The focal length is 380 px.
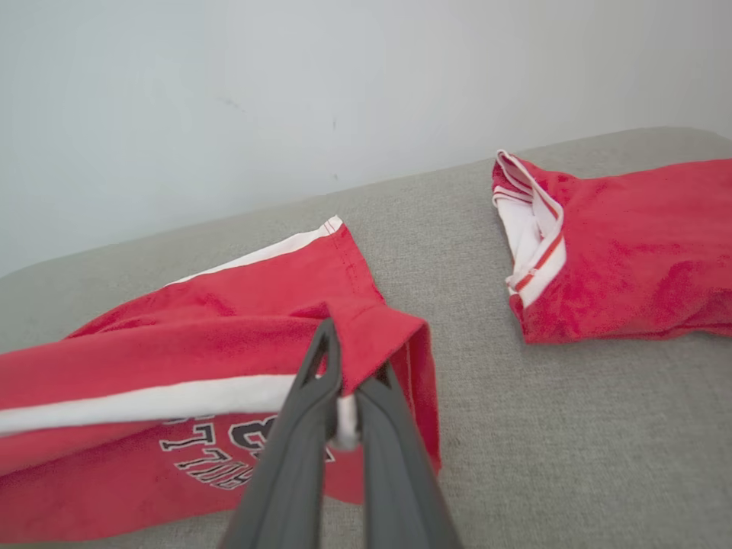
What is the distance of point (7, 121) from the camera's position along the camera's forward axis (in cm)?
64.5

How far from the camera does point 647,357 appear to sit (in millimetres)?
202

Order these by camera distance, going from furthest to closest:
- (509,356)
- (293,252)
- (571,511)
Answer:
1. (293,252)
2. (509,356)
3. (571,511)

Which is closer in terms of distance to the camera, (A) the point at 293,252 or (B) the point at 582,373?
(B) the point at 582,373

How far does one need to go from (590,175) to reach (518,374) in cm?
21.3

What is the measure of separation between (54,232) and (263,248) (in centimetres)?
78.4

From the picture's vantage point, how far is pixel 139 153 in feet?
2.203

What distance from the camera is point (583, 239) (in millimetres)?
226

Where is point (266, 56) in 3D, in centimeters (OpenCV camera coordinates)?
(-14.8, -32.3, 54.7)

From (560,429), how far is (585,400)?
0.021m

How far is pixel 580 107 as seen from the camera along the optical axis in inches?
22.63

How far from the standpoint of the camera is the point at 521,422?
7.62 inches

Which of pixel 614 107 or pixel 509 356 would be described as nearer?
pixel 509 356

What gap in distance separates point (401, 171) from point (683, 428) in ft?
1.824

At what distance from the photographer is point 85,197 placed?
75.4 centimetres

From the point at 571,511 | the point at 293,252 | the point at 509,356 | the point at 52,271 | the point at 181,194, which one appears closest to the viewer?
the point at 571,511

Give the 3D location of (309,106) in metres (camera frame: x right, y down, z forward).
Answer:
(-0.091, -0.267, 0.594)

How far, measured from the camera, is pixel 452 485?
0.596 feet

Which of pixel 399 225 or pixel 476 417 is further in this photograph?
pixel 399 225

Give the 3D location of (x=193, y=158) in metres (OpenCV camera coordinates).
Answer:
(-0.316, -0.212, 0.672)

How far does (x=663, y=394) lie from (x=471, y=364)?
0.092m

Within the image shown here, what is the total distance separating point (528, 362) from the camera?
21.4 centimetres

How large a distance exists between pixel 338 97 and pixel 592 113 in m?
0.386
